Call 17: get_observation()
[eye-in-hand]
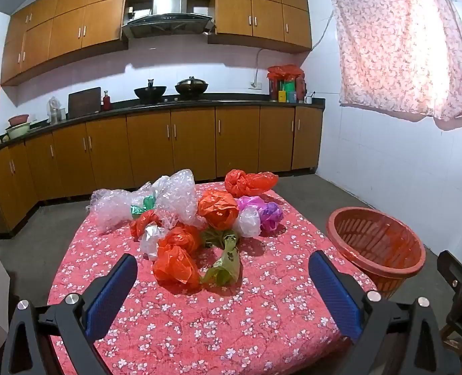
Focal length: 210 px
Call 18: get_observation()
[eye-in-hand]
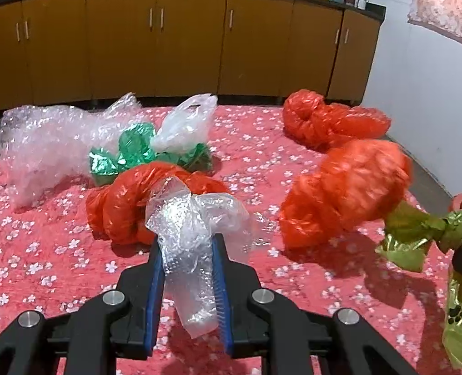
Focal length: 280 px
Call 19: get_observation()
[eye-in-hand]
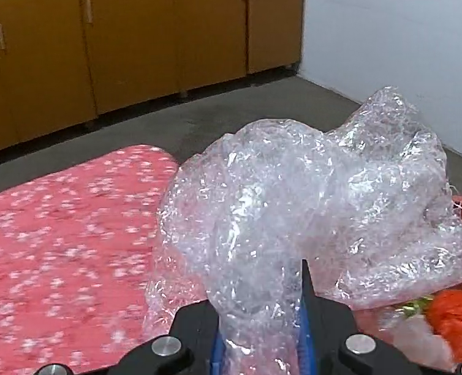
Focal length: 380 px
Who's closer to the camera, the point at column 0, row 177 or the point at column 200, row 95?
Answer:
point at column 0, row 177
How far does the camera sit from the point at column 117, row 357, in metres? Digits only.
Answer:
0.25
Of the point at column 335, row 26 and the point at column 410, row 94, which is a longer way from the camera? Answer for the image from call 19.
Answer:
point at column 335, row 26
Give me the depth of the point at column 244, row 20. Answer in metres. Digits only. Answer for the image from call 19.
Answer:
1.74
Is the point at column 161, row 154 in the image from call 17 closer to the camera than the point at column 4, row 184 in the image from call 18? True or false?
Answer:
false
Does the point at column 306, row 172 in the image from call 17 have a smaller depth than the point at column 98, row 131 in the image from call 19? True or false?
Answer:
false
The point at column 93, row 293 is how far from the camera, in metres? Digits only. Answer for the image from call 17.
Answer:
0.06
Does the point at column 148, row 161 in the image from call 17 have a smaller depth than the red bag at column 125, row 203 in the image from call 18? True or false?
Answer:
false
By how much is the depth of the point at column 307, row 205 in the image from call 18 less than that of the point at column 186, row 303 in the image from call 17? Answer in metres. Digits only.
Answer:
0.05
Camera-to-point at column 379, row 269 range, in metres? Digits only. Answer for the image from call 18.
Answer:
0.23
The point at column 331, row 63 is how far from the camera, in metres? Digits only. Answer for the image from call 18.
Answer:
1.70
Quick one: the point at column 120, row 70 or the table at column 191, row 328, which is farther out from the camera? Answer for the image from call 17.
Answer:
point at column 120, row 70
